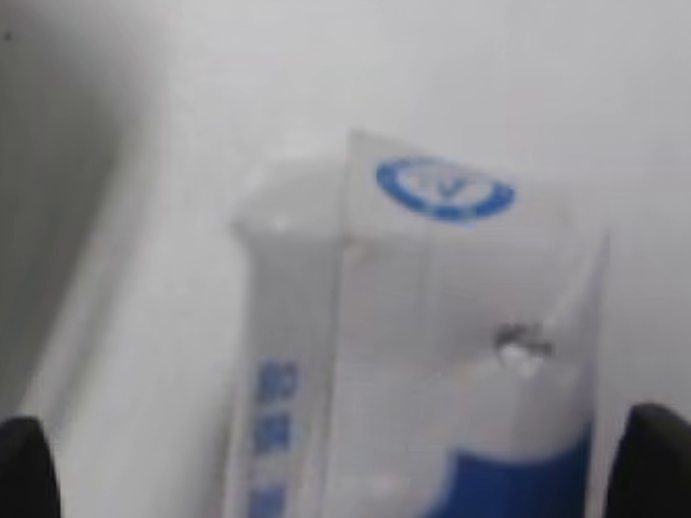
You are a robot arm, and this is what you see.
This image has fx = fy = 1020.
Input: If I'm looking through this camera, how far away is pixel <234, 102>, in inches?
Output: 7.6 in
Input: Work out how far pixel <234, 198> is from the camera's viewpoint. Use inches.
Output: 7.7 in
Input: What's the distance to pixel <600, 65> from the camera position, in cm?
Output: 19.3 cm
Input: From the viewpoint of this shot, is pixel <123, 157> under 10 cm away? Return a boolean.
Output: false
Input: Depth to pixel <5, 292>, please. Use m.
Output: 0.197 m
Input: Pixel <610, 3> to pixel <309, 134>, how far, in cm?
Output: 6.1 cm
